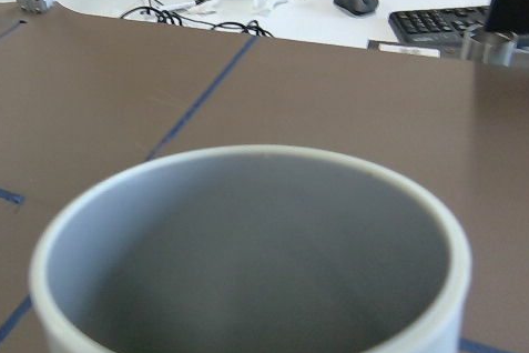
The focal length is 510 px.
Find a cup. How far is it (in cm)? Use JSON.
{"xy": [231, 269], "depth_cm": 12.5}
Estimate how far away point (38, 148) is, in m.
0.58
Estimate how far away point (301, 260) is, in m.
0.12
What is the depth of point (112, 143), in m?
0.58
